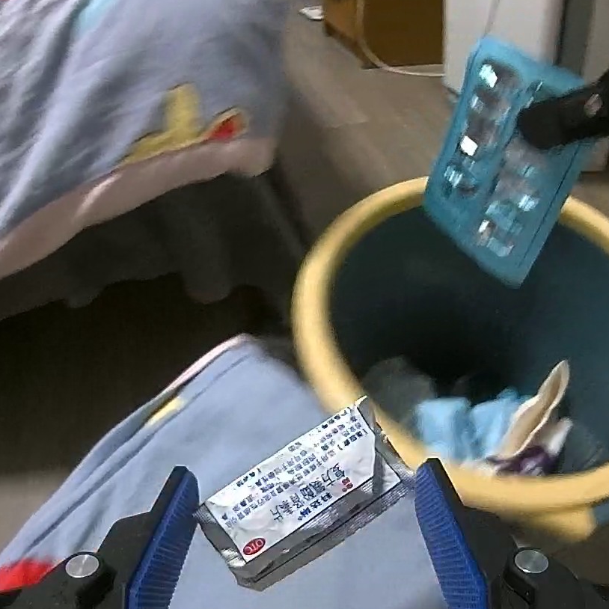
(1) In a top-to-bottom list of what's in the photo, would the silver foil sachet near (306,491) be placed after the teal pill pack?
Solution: Yes.
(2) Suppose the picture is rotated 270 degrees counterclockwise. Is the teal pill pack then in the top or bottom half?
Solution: Bottom.
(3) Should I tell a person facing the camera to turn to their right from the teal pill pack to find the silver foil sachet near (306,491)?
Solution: Yes.
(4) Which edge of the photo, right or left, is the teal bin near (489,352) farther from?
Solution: Left.
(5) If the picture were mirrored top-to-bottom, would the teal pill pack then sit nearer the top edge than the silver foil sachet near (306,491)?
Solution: No.
